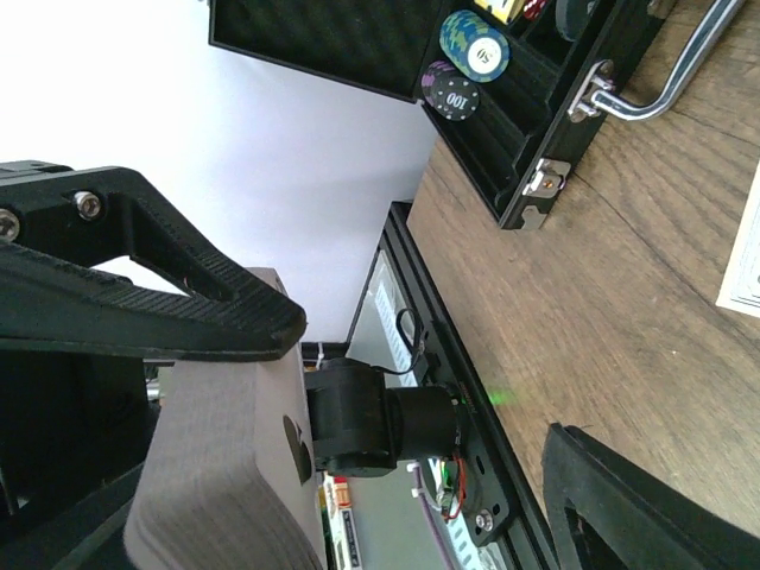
Looking at this photo, what's the depth of the black case @ (375, 46) (centimetres)? Digits only. Answer: 44.1
Determine, in the wrist camera frame, whether the TCP must shift up or down to point straight at the black case @ (375, 46). Answer: up
